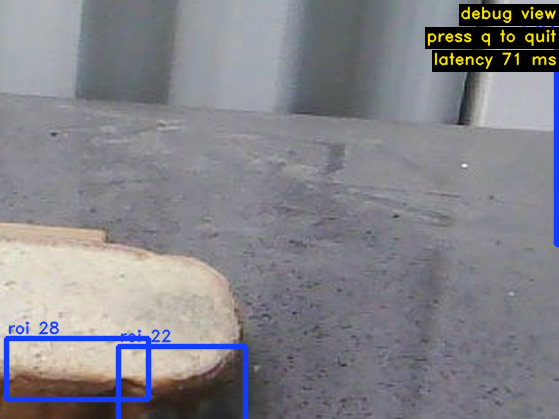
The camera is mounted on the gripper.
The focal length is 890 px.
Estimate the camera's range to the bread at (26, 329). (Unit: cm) 28.4 cm
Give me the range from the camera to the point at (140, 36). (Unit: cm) 74.5 cm
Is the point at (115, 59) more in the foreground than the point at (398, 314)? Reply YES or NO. NO
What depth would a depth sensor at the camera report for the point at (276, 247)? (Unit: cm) 46.7 cm
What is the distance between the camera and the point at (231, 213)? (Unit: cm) 50.7 cm
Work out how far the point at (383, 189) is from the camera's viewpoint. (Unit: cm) 58.3 cm
